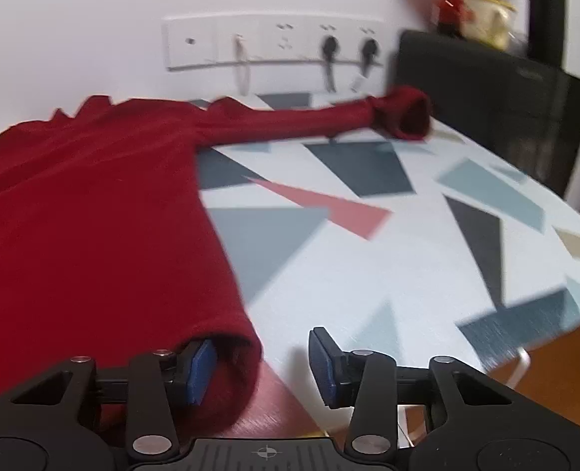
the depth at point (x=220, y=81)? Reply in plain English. Measured from the camera, point (x=220, y=81) is 25.1 inches away.
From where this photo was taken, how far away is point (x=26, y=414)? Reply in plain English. The camera's distance to point (x=26, y=414) comes out to 2.1 inches.
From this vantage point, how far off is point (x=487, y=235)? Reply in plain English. In this image, the depth of point (x=487, y=235) is roughly 11.3 inches.
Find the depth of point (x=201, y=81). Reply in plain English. Seen from the camera, point (x=201, y=81) lies at a depth of 24.7 inches.
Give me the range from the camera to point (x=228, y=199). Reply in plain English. The scene depth at point (x=228, y=199) is 12.7 inches.
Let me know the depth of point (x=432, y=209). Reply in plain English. From the look of it, point (x=432, y=209) is 12.5 inches from the camera.
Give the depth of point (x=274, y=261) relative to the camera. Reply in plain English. From the lens, point (x=274, y=261) is about 9.8 inches away.
